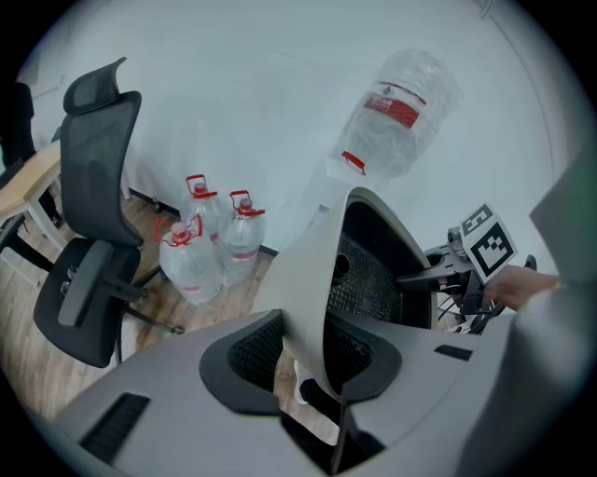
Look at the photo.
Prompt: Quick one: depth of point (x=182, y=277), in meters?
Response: About 0.49 m

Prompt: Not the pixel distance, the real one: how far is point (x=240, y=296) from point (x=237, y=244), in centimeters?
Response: About 36 cm

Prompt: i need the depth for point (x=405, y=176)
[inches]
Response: About 23 in

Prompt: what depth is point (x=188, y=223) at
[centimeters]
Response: About 53 cm

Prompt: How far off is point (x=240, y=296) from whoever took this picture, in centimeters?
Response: About 84 cm

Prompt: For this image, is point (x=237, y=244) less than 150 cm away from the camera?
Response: Yep

